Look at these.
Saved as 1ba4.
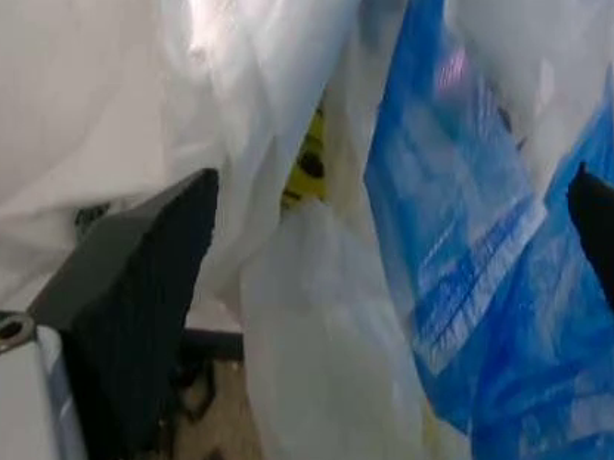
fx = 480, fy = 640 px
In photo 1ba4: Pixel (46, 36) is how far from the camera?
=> Close to 0.257 meters.
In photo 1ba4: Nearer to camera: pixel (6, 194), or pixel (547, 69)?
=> The closer one is pixel (547, 69).
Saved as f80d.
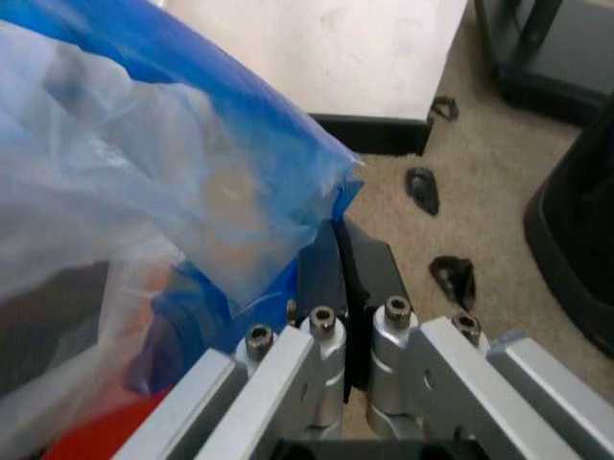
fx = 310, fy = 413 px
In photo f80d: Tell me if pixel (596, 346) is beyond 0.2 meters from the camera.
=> Yes.
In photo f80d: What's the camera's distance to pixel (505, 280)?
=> 0.404 meters.
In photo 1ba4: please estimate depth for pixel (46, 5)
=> Looks like 0.244 meters.
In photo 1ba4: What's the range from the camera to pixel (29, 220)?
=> The depth is 0.303 meters.
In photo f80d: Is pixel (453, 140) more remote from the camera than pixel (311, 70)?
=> Yes.
